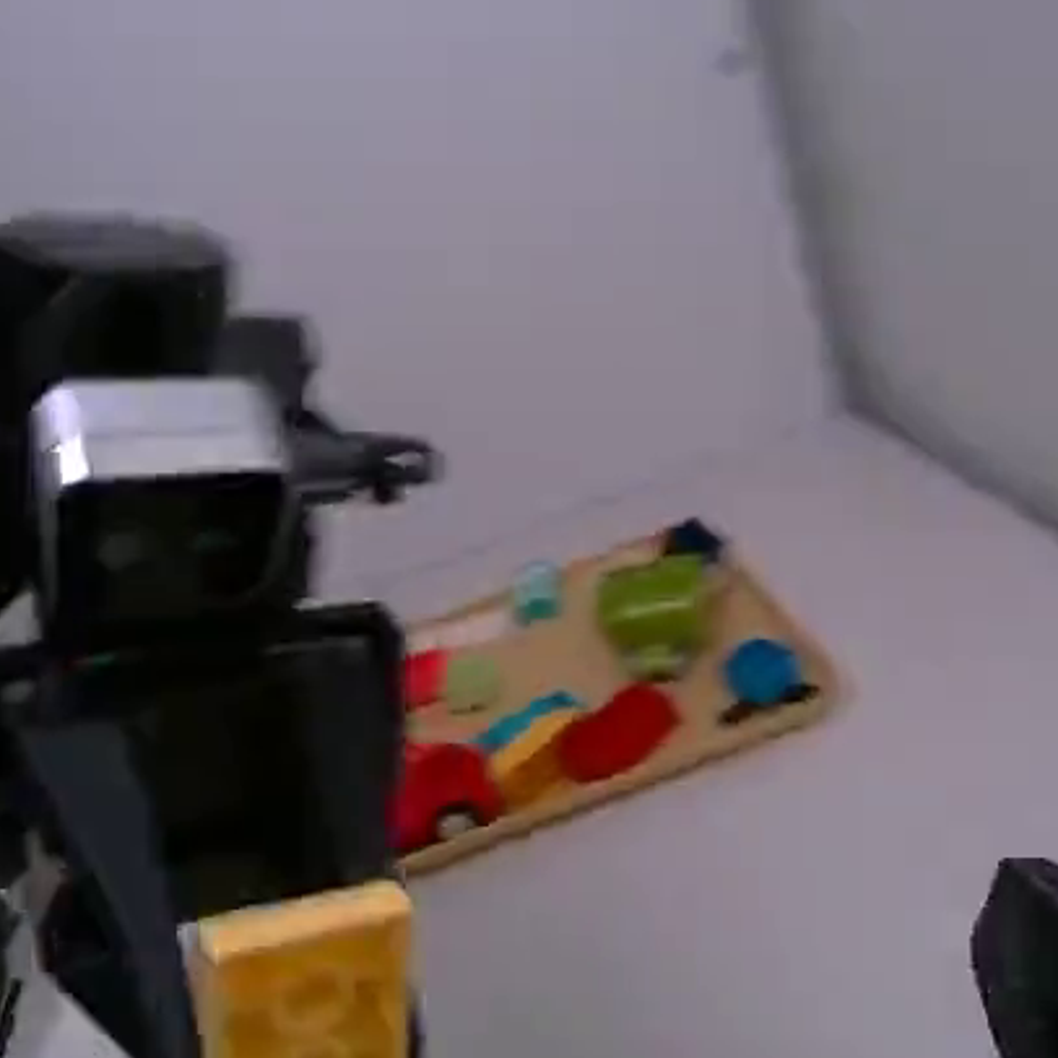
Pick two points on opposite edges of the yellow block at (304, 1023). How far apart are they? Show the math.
True size ~ 3.1 cm
Opposite edges: (200, 1039), (405, 1008)
Apparent size = sqrt((405 - 200)**2 + (1039 - 1008)**2) = 207 px
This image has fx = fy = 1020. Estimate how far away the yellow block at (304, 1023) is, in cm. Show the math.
Depth = focal length * true size / apparent size = 1020 * 3.1 / 207 = 15.3 cm
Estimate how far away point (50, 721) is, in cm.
19.2
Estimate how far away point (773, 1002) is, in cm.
40.3
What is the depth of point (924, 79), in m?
0.628
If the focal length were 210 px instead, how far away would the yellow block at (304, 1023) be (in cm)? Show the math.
Depth = focal length * true size / apparent size = 210 * 3.1 / 207 = 3.1 cm
